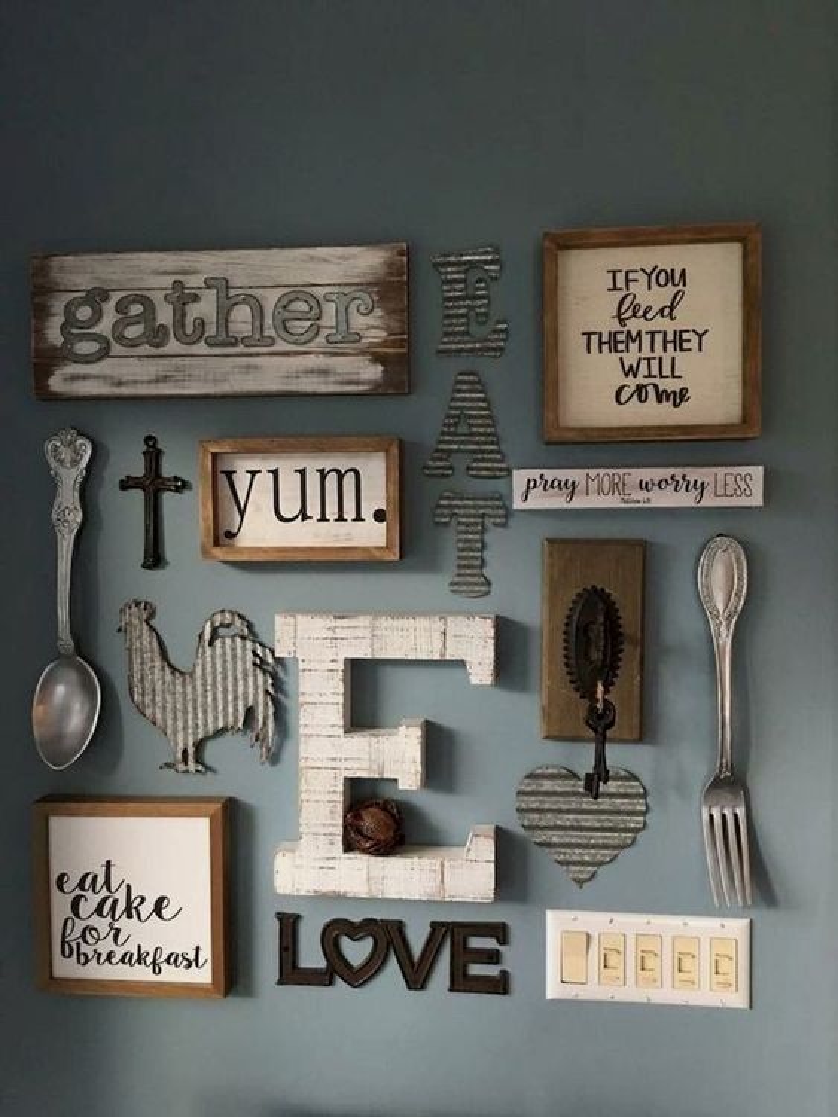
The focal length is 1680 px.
In reality, between the white light switch plate @ column 667, row 961 and the gallery wall arrangement piece @ column 222, row 322, the bigger object is the gallery wall arrangement piece.
The straight-line distance between the large silver fork @ column 725, row 783 and the gallery wall arrangement piece @ column 222, row 322 is 0.85 m.
Measured along its longest side, the large silver fork @ column 725, row 783 is about 0.45 m.
The real-world length of the ornate silver spoon @ column 66, row 673 comes to approximately 0.44 m.
